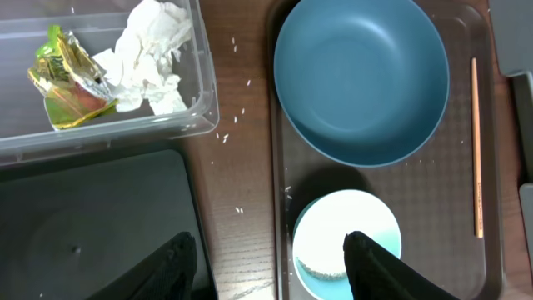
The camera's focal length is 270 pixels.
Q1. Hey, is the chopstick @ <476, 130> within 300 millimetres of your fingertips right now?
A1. no

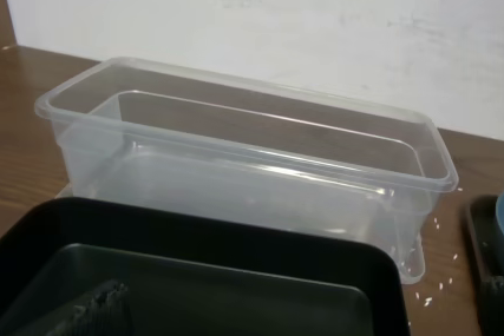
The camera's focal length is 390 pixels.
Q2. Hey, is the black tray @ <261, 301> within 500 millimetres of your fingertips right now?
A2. yes

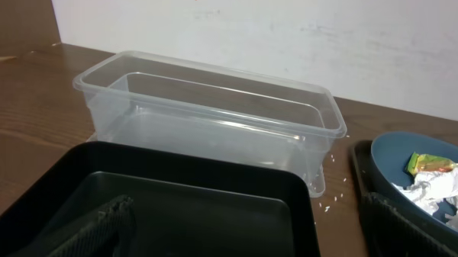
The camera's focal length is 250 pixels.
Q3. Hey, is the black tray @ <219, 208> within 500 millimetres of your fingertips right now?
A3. yes

